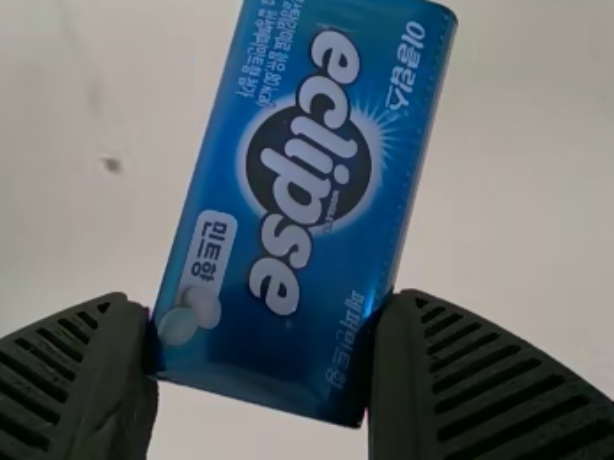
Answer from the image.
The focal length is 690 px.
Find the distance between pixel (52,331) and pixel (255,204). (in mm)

39

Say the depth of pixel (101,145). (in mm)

315

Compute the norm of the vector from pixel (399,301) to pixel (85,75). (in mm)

251

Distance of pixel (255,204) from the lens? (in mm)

118

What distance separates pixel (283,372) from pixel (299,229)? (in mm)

24

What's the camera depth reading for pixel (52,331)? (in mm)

111

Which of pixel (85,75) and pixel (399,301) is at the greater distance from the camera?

pixel (85,75)

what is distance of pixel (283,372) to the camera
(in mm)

115

